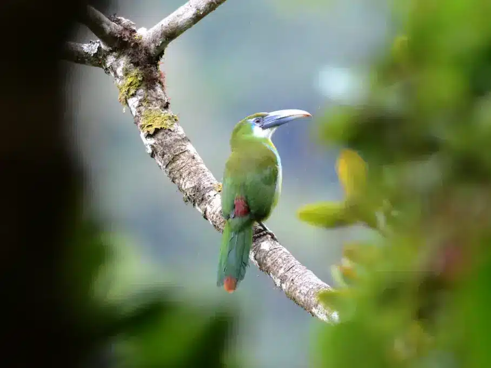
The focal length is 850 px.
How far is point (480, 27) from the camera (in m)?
0.545
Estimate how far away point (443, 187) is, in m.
0.544
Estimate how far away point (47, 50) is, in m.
0.545
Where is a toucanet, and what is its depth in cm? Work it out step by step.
Location: (249, 189)
Opposite edges: (225, 289), (269, 113)
Span in the image = √((269 − 225)² + (289 − 113)²) = 181 px
Actual span ≈ 27.3 cm
Depth = focal length × actual span ÷ span in the image = 850 × 27.3 ÷ 181 = 128.2 cm
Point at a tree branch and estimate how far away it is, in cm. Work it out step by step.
Location: (187, 159)
Opposite edges: (121, 20), (325, 321)
Span in the image = √((325 − 121)² + (321 − 20)²) = 364 px
Actual span ≈ 52.9 cm
Depth = focal length × actual span ÷ span in the image = 850 × 52.9 ÷ 364 = 123.5 cm
